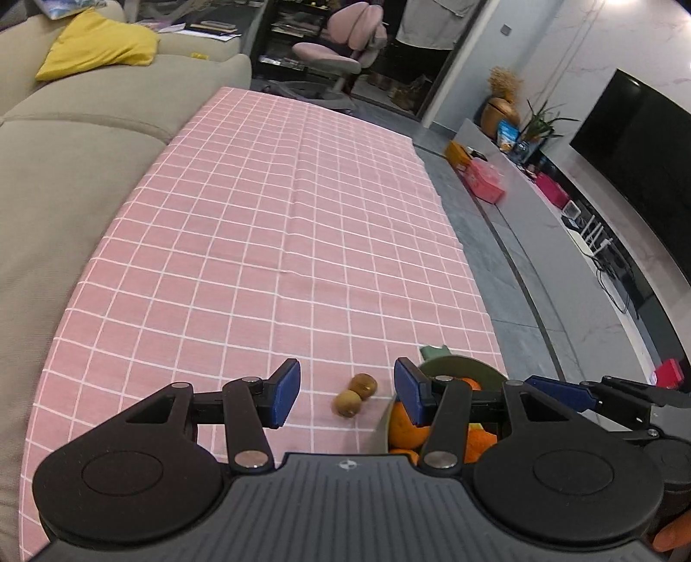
- Point to a pink checked tablecloth, then give the depth in metres. Not visible? Then just say 'skip'.
- (277, 242), 0.43 meters
- What distance is the green bowl at (458, 368) from the camera at? Not visible? Then just say 'skip'.
- 0.31 meters
